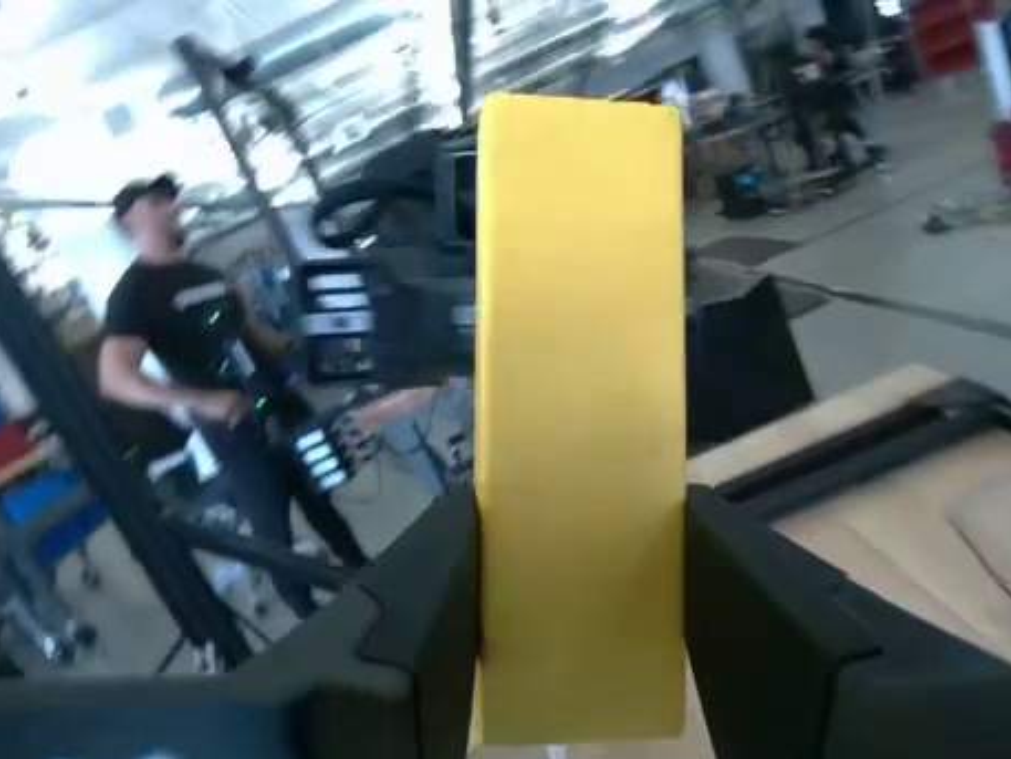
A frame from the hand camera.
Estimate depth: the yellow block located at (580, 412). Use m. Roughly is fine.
0.09 m
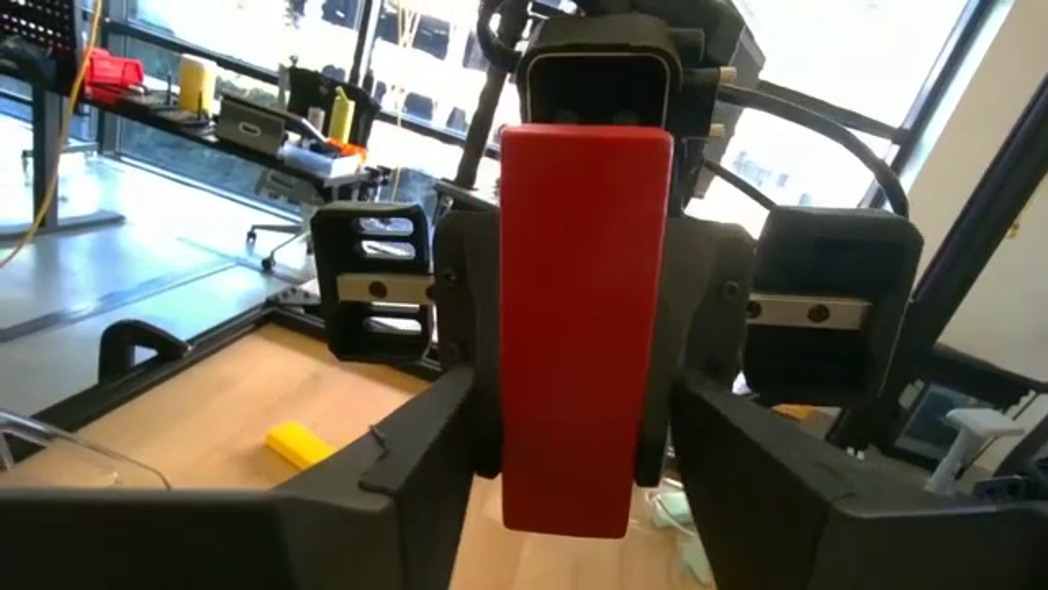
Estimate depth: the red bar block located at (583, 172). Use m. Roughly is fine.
0.08 m
